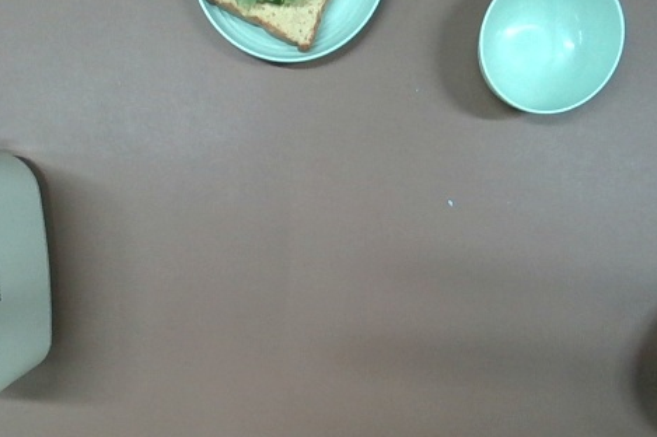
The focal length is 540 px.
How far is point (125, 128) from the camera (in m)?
0.59
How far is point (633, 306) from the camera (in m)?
0.61
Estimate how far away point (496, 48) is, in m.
0.55
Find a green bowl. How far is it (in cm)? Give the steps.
Pixel: (552, 35)
Endpoints: (479, 37), (624, 37)
Size in pixels = 624 - 479 = 145 px
True size ~ 13.4 cm
Distance from the camera = focal length * true size / size in pixels = 540 * 13.4 / 145 = 49.9 cm
